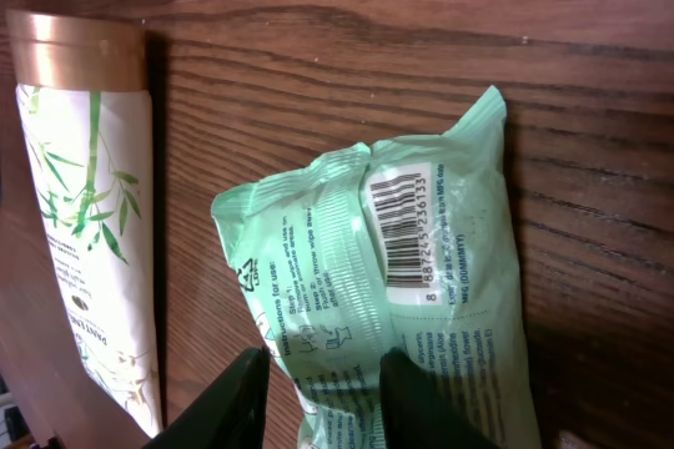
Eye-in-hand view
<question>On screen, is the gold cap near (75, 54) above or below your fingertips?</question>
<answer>In the image, the gold cap near (75, 54) is above the fingertips.</answer>
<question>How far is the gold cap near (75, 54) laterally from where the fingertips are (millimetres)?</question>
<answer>Something like 91 millimetres left.</answer>
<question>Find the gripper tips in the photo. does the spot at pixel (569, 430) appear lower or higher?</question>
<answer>In the photo, the spot at pixel (569, 430) appears lower than the gripper tips.</answer>
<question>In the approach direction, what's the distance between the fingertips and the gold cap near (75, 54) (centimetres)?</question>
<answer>Roughly 8.5 centimetres.</answer>
